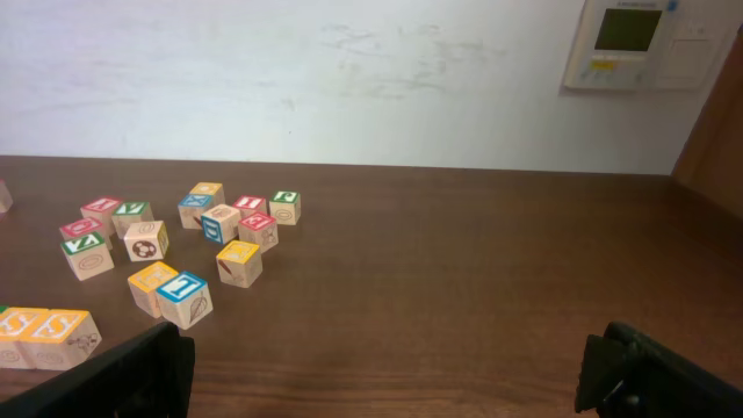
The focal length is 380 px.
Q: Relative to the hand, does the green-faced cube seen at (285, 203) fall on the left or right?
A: Left.
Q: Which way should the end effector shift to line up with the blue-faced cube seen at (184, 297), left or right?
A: Left.
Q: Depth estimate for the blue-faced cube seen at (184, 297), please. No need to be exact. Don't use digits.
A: Twelve inches.
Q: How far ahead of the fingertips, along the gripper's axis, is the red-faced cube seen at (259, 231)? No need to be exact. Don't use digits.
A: Eleven inches.
